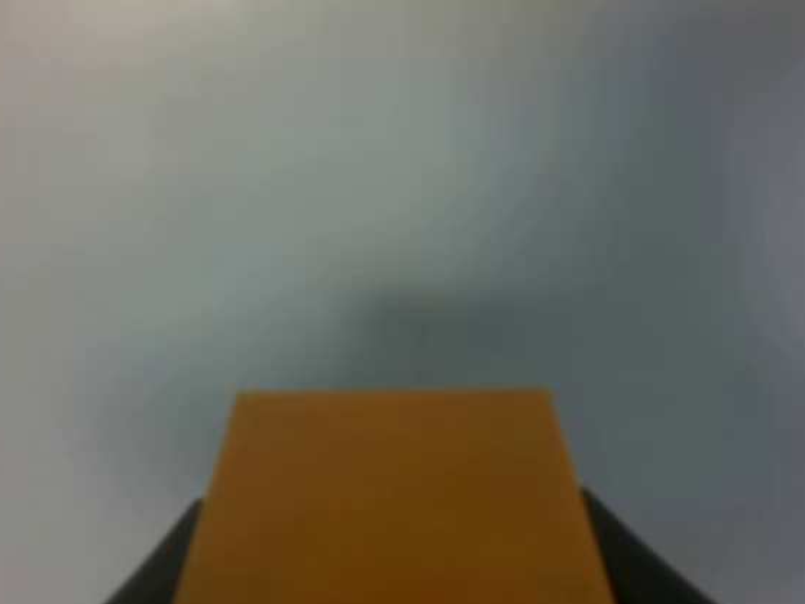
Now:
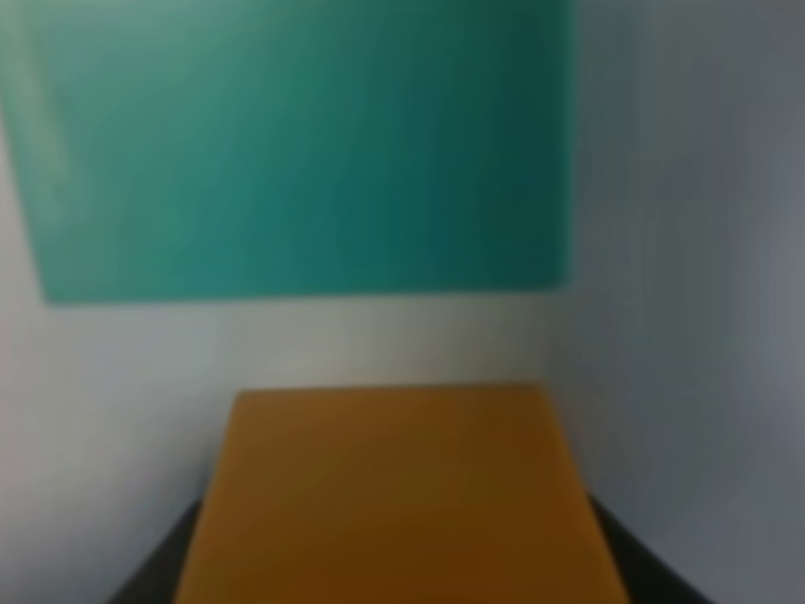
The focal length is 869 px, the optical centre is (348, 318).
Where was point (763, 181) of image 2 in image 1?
out of view
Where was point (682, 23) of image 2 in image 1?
out of view
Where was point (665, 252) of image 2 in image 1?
out of view
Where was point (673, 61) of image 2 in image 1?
out of view
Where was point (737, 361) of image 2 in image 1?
out of view
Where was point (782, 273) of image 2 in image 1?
out of view
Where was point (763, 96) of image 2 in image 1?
out of view
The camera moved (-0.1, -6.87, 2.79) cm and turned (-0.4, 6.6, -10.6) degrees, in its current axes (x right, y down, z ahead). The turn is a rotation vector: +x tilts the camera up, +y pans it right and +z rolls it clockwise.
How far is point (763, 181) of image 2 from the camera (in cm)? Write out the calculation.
Same point in image 1: out of view, so can't triangulate
Estimated depth ≈ 10.6 cm
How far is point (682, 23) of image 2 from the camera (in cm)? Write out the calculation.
Same point in image 1: out of view, so can't triangulate
Estimated depth ≈ 9.8 cm
